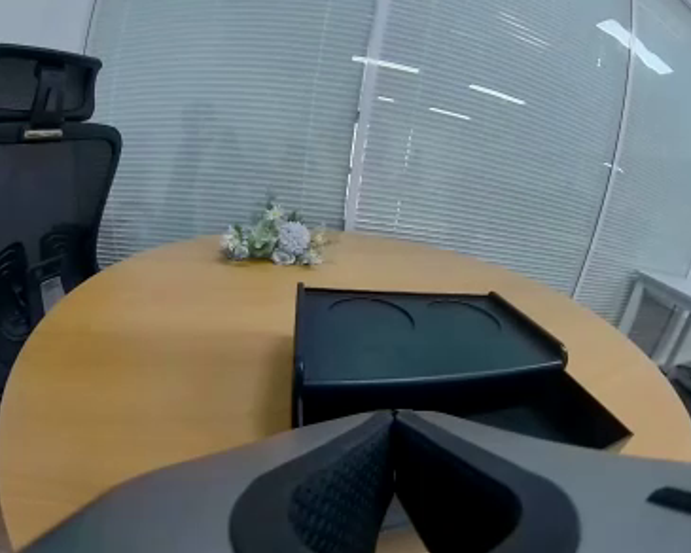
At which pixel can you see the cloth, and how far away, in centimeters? I don't see any cloth in this image.
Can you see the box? yep
